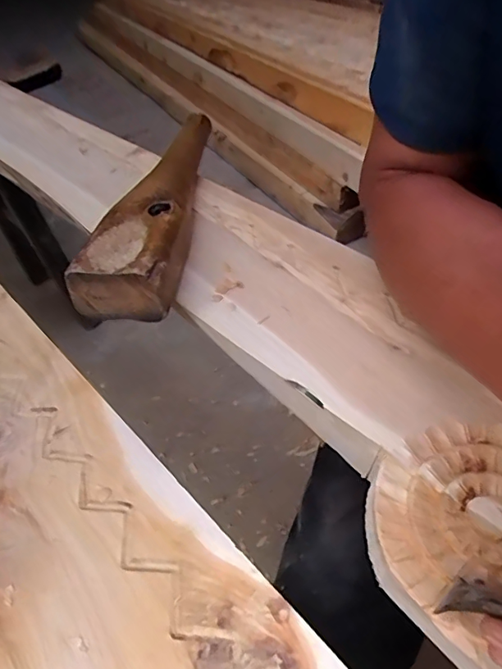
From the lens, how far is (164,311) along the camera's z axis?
1.116 ft

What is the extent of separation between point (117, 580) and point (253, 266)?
0.24 metres

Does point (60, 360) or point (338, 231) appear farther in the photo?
point (338, 231)

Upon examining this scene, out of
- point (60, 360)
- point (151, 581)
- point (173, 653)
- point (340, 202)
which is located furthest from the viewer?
point (340, 202)

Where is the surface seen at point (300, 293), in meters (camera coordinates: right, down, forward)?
(0.037, -0.030, 0.364)

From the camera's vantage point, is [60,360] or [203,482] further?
[203,482]

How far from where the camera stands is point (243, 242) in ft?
1.33

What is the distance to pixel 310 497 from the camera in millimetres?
450

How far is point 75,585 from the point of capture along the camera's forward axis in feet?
0.79

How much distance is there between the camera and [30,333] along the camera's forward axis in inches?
14.19

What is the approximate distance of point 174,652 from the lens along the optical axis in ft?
0.71

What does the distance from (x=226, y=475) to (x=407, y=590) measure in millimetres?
712

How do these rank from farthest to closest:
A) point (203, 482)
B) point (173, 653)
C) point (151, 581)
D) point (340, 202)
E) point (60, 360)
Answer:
point (340, 202) > point (203, 482) > point (60, 360) > point (151, 581) > point (173, 653)

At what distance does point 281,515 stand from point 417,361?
2.052 ft

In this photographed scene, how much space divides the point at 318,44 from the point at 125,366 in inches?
45.84

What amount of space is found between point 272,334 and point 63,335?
3.078ft

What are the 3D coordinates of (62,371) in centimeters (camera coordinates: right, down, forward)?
(-12.8, 2.5, 33.4)

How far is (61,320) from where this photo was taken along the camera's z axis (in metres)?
1.15

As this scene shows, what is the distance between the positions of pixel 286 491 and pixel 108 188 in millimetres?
616

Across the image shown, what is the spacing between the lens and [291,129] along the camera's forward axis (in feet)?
4.77

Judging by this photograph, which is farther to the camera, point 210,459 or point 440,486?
point 210,459

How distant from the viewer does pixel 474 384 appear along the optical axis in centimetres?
29.7

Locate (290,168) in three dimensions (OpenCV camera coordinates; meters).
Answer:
(0.108, -0.452, 1.340)
